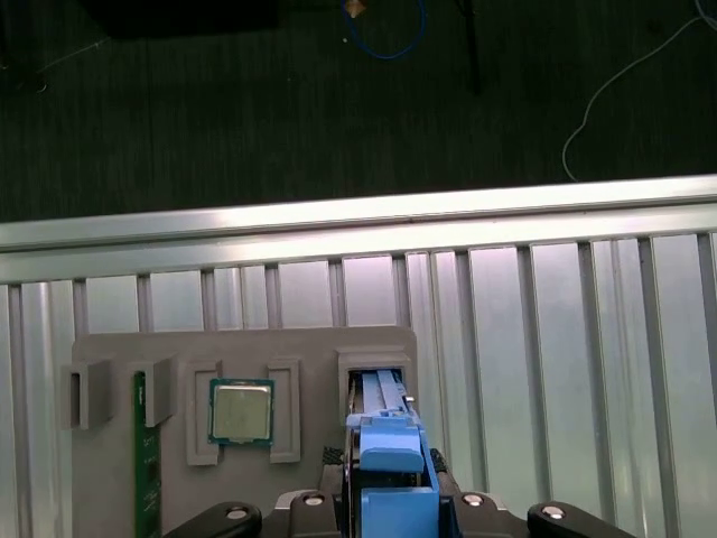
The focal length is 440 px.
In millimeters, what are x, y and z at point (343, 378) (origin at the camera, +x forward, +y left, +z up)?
(229, 8, -54)

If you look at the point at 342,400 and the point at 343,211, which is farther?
the point at 343,211

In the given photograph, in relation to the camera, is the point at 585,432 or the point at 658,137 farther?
the point at 658,137

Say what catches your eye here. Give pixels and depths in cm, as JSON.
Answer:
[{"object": "processor chip", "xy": [241, 411], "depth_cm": 25.2}, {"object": "green memory stick", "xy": [140, 450], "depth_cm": 24.2}]

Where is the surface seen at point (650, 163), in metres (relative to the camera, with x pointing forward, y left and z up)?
(1.120, -0.745, 0.283)

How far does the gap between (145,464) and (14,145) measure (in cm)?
116.2

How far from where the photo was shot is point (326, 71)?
1089 millimetres

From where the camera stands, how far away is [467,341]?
278 mm

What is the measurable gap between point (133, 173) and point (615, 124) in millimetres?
1210

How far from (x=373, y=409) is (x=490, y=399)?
135 millimetres

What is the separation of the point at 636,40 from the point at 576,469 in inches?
50.19

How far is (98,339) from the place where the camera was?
26.5cm

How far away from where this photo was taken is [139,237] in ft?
0.893

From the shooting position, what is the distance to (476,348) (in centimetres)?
27.7

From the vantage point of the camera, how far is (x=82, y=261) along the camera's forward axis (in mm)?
271

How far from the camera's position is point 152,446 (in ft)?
0.832

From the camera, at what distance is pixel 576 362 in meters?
0.279

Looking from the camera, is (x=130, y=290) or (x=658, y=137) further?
(x=658, y=137)
